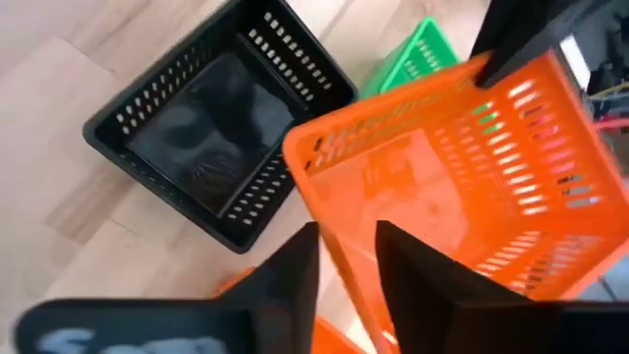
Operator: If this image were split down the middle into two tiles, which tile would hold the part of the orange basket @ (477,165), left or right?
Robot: right
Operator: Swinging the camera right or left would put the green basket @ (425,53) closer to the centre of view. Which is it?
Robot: right
